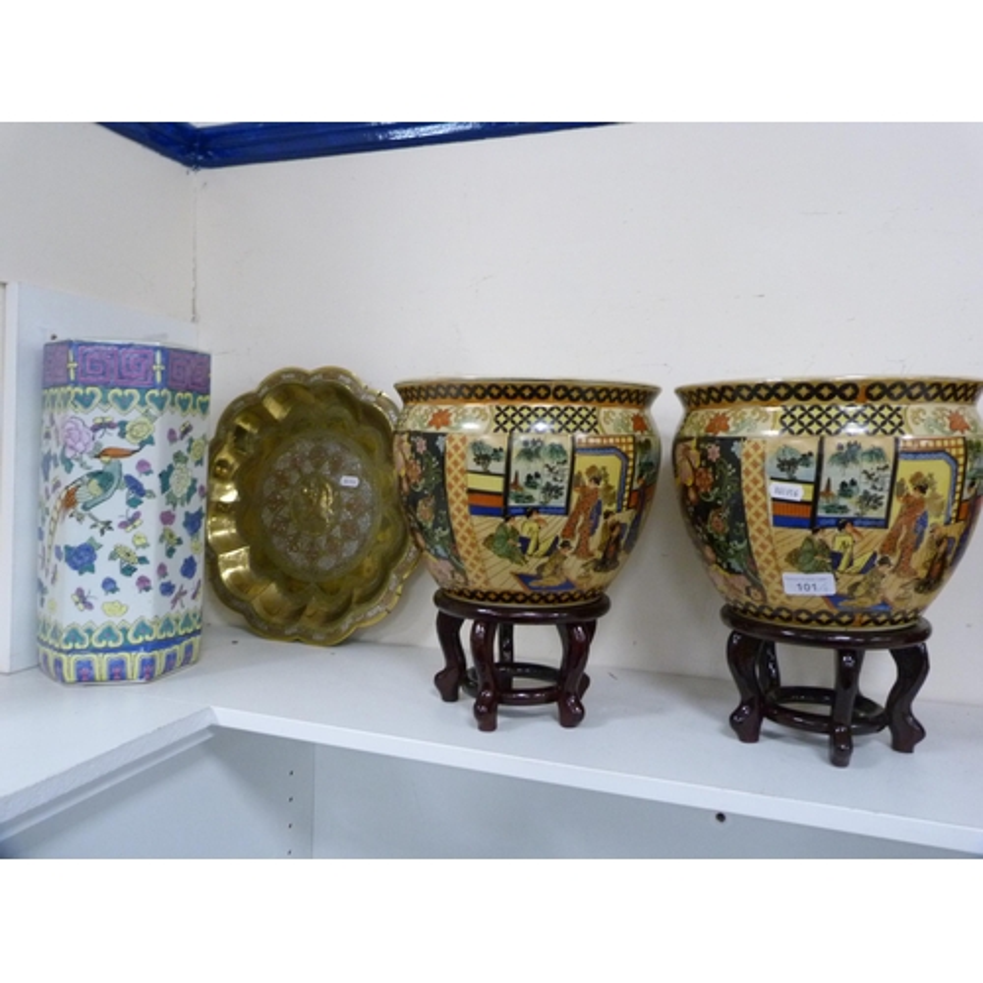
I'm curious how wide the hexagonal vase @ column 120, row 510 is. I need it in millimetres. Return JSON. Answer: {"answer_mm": 138}
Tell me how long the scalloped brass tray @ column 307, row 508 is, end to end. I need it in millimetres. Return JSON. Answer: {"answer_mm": 268}
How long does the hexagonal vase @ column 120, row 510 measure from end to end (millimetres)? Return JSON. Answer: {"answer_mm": 286}
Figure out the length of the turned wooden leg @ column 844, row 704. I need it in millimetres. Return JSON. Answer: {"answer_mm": 90}
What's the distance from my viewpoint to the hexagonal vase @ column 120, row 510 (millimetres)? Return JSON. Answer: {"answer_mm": 1156}
